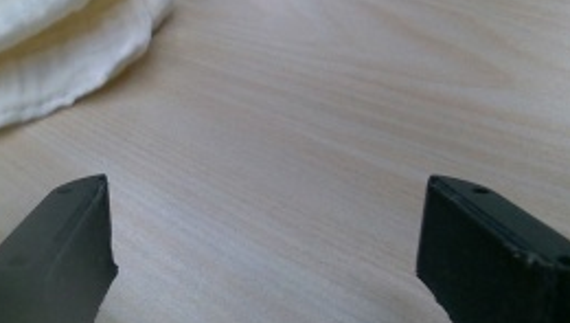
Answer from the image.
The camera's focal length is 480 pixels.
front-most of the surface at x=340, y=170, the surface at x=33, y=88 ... the surface at x=340, y=170
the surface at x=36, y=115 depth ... 0.172m
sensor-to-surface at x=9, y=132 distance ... 0.168m
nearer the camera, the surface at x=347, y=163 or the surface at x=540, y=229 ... the surface at x=540, y=229
